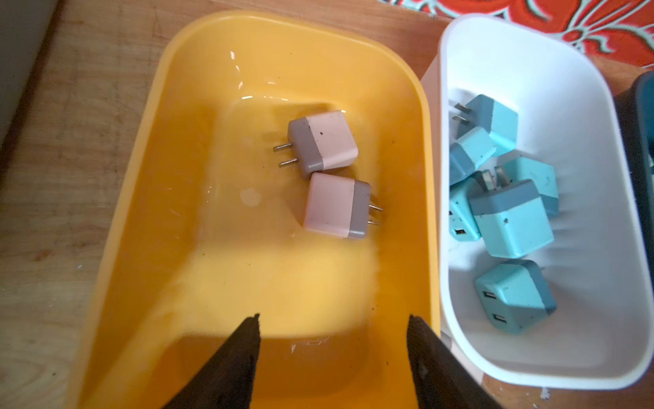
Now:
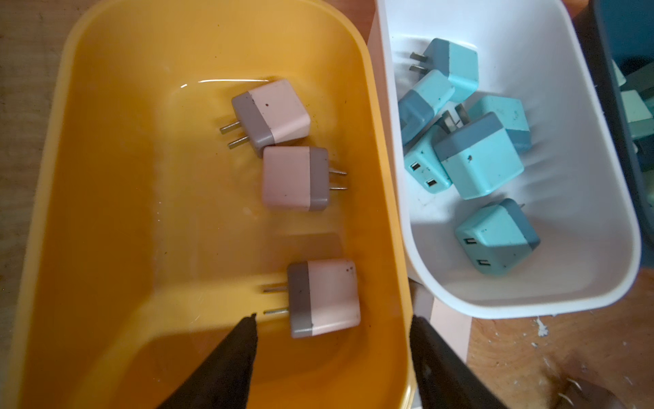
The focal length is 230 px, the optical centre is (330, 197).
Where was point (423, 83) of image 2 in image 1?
[468, 138]
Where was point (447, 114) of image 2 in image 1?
[486, 171]
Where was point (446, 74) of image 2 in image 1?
[488, 131]
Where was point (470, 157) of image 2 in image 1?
[506, 220]
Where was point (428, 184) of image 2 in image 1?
[456, 232]
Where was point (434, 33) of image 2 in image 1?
[480, 88]
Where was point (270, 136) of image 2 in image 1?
[320, 163]
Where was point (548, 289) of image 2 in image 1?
[563, 359]
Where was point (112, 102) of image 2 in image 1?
[186, 109]
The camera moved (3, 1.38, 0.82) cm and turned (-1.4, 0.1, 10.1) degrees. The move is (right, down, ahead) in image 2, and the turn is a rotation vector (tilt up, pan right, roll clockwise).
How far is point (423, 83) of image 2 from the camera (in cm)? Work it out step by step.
Match in image 1: (468, 138)
Lens distortion: small, but non-square pixels can throw off triangulation
Estimated depth ≈ 17.3 cm
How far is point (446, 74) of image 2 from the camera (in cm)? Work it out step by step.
Match in image 1: (488, 131)
Lens distortion: small, but non-square pixels can throw off triangulation
Estimated depth ≈ 19.5 cm
